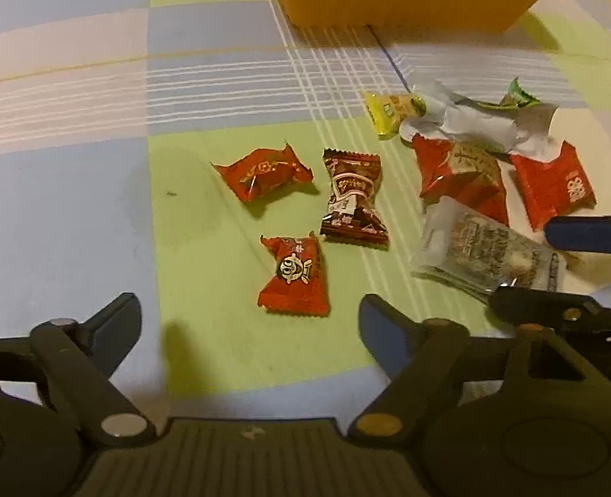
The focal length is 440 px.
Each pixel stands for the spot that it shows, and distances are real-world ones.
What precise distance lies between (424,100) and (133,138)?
17.3 cm

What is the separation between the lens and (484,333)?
20.2cm

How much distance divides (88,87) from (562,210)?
0.31 meters

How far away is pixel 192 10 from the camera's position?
0.30 m

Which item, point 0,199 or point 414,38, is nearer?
point 0,199

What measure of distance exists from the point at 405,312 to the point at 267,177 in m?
0.09

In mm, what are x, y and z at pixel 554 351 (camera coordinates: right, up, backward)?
(56, -24, -84)

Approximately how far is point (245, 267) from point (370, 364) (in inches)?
2.86

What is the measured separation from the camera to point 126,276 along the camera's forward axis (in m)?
0.19

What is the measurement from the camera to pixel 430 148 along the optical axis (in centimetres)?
23.0

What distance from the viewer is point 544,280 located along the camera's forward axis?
0.20 meters

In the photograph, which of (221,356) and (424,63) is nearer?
(221,356)

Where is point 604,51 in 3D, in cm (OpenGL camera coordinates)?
(34.3, 20.0, -36.3)

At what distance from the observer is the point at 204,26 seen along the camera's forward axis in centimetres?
28.8

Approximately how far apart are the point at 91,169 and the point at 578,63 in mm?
426

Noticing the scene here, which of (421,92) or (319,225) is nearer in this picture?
(319,225)

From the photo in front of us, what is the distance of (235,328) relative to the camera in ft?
0.61

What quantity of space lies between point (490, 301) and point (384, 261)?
57 mm

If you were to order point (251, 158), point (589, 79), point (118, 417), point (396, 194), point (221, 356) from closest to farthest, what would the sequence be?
point (118, 417) → point (221, 356) → point (251, 158) → point (396, 194) → point (589, 79)

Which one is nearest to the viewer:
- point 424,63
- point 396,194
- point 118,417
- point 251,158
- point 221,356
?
point 118,417

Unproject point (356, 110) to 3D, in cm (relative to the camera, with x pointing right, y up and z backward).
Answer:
(3.3, 8.6, -26.4)

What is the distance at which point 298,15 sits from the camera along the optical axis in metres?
0.28

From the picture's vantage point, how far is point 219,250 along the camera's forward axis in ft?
0.67
